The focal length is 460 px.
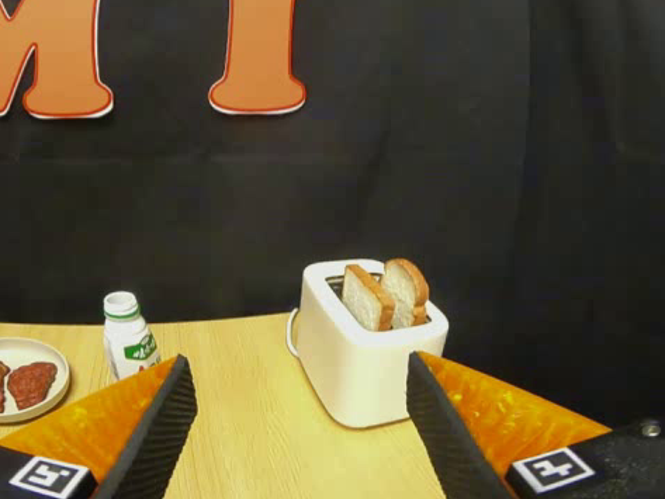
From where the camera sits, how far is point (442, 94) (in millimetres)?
781

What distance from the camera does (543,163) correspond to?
847mm

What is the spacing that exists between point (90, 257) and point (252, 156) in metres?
0.348

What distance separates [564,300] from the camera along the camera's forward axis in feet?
2.704

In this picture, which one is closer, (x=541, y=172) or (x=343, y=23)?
(x=343, y=23)

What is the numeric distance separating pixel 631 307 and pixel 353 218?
1.871ft

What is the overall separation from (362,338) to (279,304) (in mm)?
444

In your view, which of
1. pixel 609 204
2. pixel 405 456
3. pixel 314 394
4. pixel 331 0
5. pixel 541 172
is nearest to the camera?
pixel 405 456

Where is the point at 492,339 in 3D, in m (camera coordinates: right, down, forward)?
(0.373, 0.252, 0.995)

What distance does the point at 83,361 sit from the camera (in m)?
0.581

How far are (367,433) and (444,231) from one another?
53.1 centimetres

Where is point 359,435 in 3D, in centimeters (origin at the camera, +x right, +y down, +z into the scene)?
(3.6, 25.4, 49.6)

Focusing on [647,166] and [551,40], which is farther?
[551,40]

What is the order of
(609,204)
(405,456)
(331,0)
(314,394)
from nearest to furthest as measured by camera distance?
(405,456) → (314,394) → (331,0) → (609,204)

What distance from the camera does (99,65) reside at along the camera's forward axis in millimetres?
565

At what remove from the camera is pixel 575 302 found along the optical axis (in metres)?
0.802

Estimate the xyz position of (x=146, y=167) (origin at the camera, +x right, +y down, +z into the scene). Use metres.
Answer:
(-0.297, -0.140, 0.666)

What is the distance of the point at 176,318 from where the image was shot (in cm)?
80.3

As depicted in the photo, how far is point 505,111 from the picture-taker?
0.842m

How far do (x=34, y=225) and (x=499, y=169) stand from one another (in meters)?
0.903

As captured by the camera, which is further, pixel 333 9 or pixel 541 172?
pixel 541 172

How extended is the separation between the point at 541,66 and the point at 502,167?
261 millimetres

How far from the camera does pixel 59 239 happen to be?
26.32 inches
